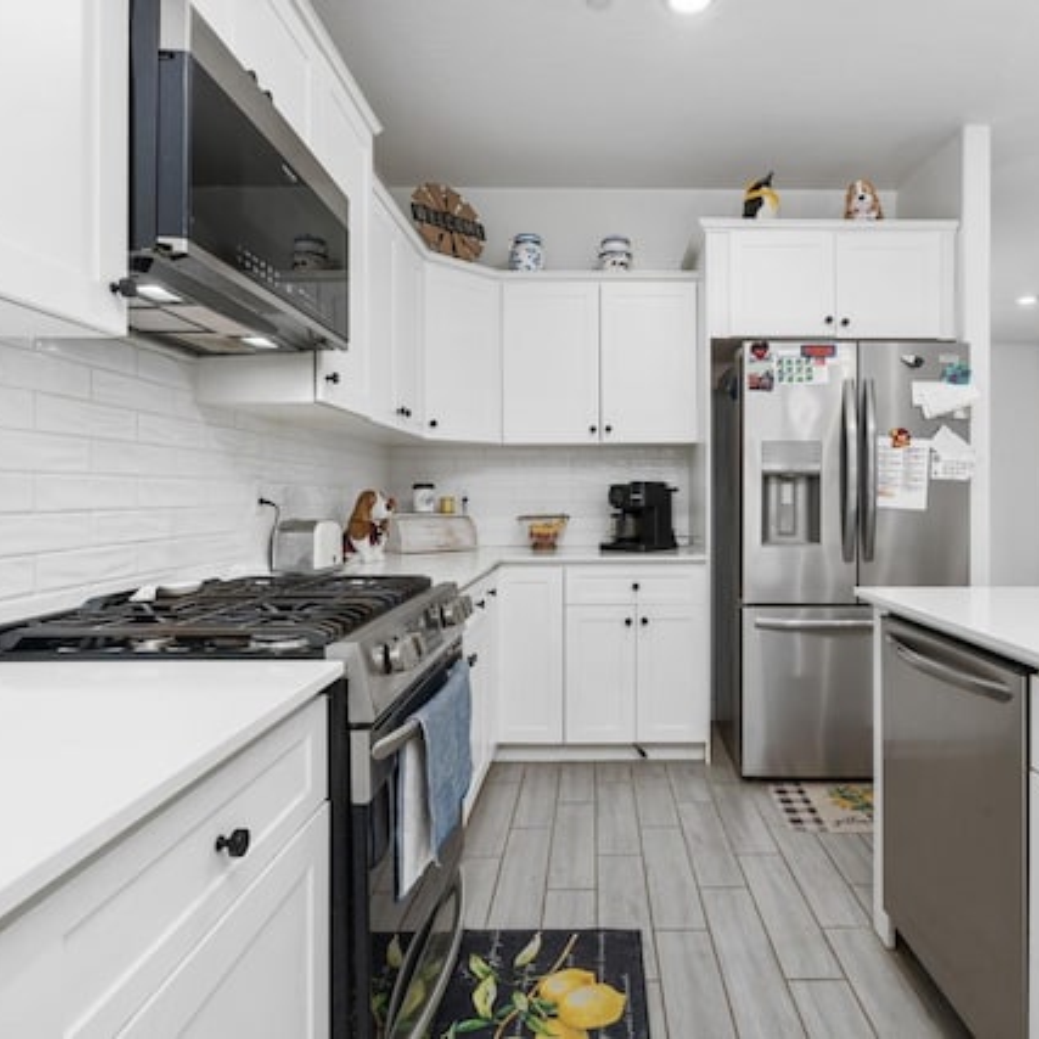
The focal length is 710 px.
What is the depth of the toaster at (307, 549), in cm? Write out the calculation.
Edge pixels: (271, 546), (342, 546)
Real size ≈ 21.6 cm
Apparent size = 342 - 271 = 71 px
Distance = focal length × real size / apparent size = 710 × 21.6 / 71 = 216.0 cm
